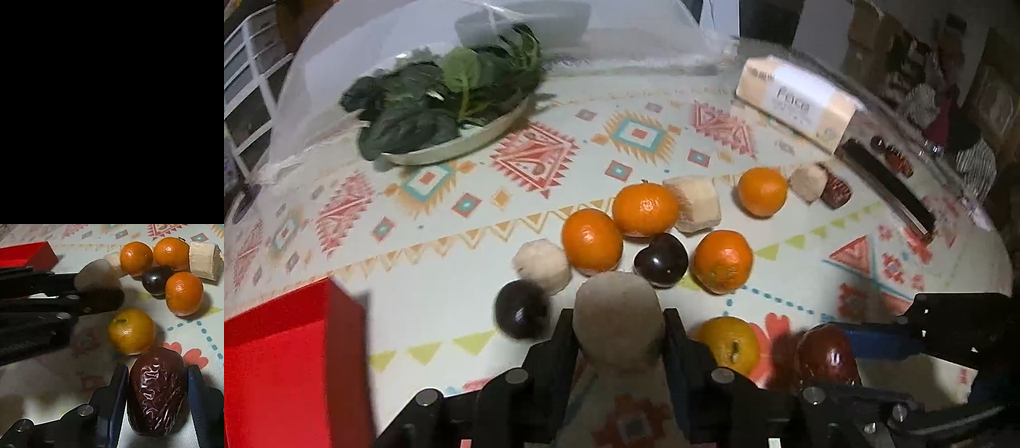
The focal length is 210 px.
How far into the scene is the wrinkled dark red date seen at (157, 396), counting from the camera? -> about 4.1in
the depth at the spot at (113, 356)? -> about 6.7in
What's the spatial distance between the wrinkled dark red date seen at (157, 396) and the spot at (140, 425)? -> about 0.7in
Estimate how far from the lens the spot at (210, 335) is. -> about 5.7in
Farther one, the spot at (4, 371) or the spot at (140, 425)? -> the spot at (4, 371)
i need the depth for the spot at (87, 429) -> about 3.0in
